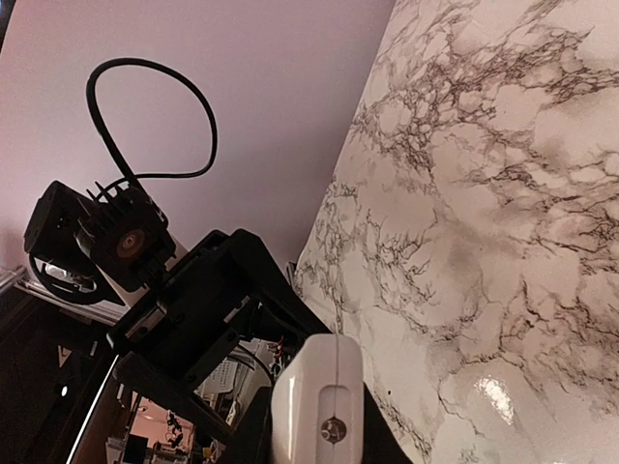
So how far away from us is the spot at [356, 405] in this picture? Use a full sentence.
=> In camera coordinates, the spot at [356, 405] has a depth of 2.5 in.
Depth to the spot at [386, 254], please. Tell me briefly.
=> The scene depth at the spot at [386, 254] is 13.7 in.
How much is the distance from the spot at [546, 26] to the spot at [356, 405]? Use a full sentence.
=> The actual distance between the spot at [546, 26] and the spot at [356, 405] is close to 11.1 in.
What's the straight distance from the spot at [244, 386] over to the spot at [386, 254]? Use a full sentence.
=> The real-world distance between the spot at [244, 386] and the spot at [386, 254] is approximately 28.5 in.
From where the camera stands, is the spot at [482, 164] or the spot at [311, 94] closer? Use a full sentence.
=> Between the spot at [482, 164] and the spot at [311, 94], the one that comes first in depth is the spot at [482, 164].
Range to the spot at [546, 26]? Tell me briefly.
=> The scene depth at the spot at [546, 26] is 6.8 in.
